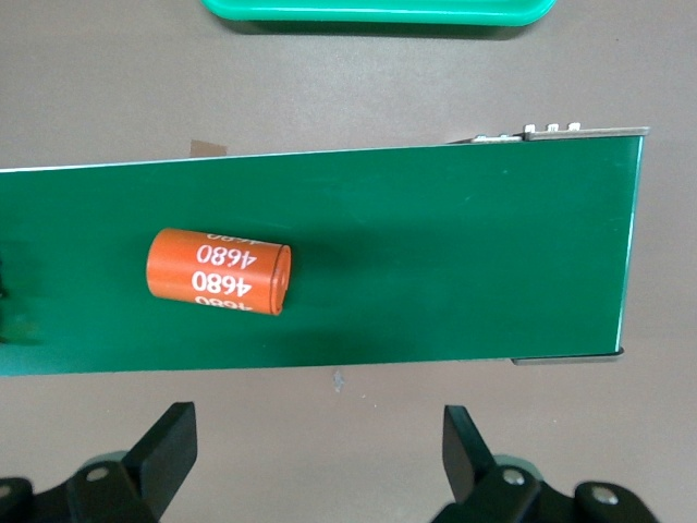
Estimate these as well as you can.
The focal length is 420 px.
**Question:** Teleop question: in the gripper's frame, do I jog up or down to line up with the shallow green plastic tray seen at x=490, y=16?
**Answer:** up

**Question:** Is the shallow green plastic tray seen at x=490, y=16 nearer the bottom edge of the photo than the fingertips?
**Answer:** no

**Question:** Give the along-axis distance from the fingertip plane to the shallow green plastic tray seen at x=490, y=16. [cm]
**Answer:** 14.6

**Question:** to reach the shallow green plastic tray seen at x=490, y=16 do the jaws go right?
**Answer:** yes

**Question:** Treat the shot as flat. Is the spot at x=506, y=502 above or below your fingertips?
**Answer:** below

